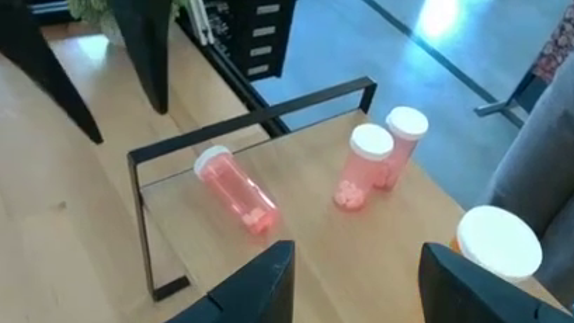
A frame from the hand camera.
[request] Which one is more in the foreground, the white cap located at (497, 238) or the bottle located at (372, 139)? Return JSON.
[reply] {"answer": "white cap"}
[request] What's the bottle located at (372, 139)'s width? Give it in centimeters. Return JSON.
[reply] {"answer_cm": 3}
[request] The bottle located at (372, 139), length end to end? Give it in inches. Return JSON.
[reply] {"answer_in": 3}
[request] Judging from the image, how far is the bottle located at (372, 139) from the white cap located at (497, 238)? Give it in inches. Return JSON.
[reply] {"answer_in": 5}
